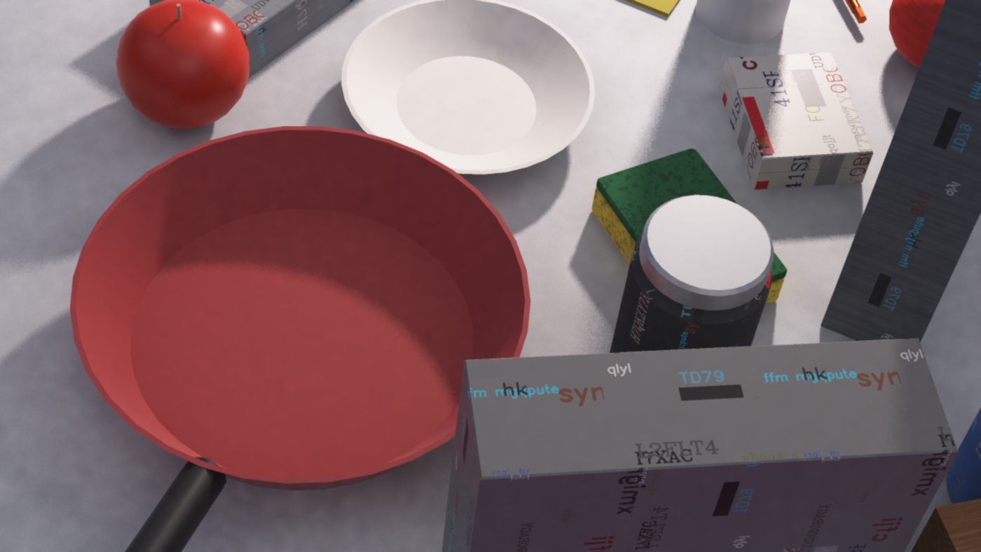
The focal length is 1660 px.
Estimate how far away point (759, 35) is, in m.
1.085
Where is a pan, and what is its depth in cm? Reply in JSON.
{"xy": [292, 311], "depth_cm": 91.3}
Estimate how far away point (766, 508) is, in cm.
71.6
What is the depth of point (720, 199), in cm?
81.5
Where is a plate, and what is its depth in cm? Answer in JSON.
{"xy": [469, 83], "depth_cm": 103.8}
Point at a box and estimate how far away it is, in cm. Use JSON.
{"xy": [794, 120], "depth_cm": 100.6}
